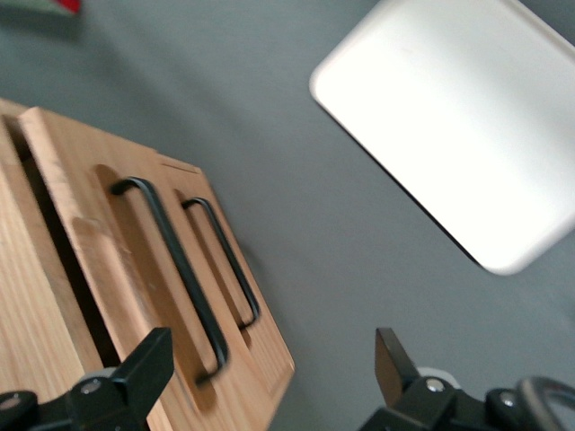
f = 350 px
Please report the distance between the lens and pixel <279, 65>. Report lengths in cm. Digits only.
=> 52.5
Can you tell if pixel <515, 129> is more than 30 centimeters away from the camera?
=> Yep
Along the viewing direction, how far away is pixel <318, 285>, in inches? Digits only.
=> 20.1
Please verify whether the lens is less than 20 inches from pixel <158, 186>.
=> Yep
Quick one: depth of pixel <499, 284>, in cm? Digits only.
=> 45.9
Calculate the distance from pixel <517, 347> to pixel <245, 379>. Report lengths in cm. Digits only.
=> 36.5
